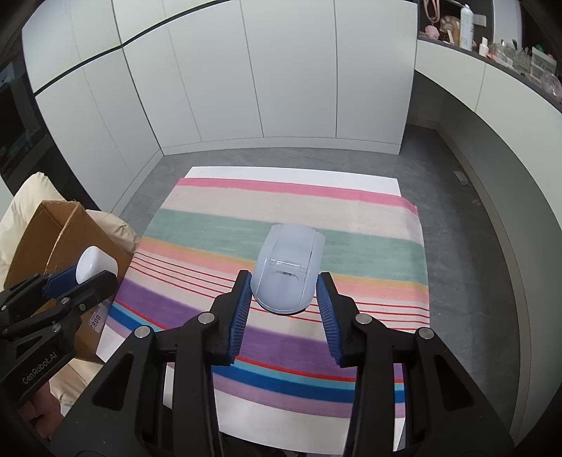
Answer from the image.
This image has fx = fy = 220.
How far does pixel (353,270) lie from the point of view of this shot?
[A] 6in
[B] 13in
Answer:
B
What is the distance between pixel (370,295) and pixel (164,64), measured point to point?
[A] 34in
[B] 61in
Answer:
B
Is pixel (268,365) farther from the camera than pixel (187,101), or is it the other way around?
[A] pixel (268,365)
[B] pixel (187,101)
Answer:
B
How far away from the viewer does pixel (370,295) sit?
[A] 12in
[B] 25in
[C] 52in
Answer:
A
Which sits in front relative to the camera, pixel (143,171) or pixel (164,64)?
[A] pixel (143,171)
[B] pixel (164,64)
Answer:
B
